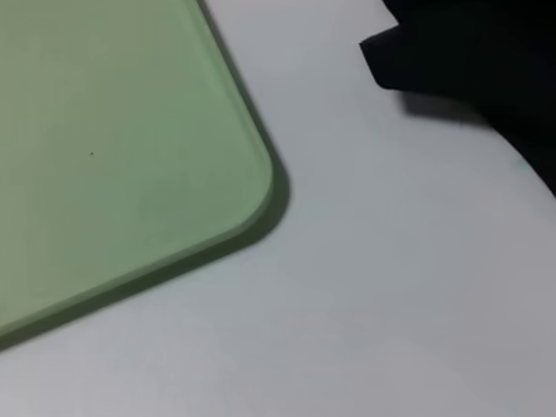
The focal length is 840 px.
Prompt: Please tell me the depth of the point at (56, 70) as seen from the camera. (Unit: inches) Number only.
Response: 18.5

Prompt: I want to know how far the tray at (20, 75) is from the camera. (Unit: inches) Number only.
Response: 18.6

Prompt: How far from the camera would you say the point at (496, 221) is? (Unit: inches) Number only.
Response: 15.3

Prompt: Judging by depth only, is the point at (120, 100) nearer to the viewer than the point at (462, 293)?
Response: No

